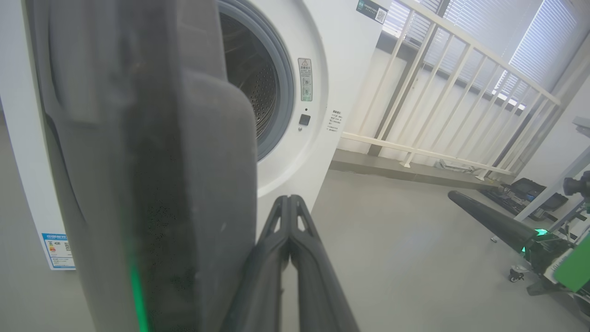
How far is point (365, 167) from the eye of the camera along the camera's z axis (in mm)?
1545

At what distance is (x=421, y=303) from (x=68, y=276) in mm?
948

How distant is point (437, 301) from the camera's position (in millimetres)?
713

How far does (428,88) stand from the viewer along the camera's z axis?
140.5cm

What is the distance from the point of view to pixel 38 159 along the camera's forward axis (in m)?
0.366

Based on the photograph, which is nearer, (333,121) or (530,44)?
(333,121)

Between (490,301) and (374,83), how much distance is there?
1.164 m

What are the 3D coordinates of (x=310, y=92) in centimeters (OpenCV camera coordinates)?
(3.4, -13.7, 46.5)

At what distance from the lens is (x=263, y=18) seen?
378 millimetres

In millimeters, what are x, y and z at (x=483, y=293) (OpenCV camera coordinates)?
(685, 485, 791)

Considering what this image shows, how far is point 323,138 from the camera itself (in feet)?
1.670

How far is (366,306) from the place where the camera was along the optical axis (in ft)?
2.106

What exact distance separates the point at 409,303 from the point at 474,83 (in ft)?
4.963

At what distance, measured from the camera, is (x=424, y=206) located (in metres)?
1.327

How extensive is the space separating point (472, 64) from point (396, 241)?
1.273 metres

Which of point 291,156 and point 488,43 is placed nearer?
point 291,156

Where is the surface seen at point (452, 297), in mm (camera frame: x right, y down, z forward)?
(535, 463, 746)

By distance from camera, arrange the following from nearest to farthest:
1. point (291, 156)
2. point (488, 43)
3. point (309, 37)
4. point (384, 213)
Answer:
point (309, 37), point (291, 156), point (384, 213), point (488, 43)

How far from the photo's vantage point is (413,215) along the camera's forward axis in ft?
3.935

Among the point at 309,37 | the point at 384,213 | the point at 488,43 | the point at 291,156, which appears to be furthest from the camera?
the point at 488,43

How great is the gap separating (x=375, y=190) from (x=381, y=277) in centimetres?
67.1

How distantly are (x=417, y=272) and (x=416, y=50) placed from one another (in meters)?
1.173
